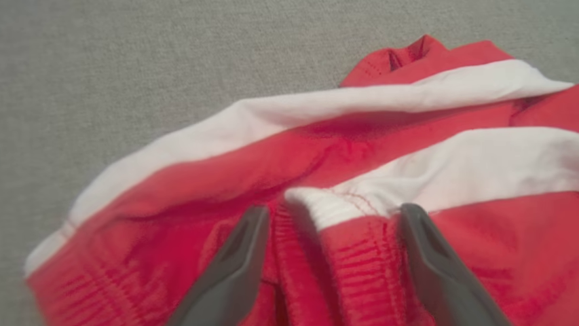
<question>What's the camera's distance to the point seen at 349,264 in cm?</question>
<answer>Approx. 8.4 centimetres.</answer>
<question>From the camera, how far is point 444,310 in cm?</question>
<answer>Approx. 6.6 centimetres.</answer>
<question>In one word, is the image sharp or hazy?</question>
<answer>Hazy</answer>
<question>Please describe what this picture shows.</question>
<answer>A crumpled fabric item lies on a plain surface, with two dark gripper fingers positioned over it at the lower edge of the view.</answer>
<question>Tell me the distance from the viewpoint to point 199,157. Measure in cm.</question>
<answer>Approx. 10.7 centimetres.</answer>
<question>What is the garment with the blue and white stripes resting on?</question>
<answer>A grey surface; its colours are red and white.</answer>
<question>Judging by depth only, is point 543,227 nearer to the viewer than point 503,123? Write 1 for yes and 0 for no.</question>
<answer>1</answer>
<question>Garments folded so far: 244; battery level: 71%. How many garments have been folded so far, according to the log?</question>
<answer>A total of 244 garments have been folded so far.</answer>
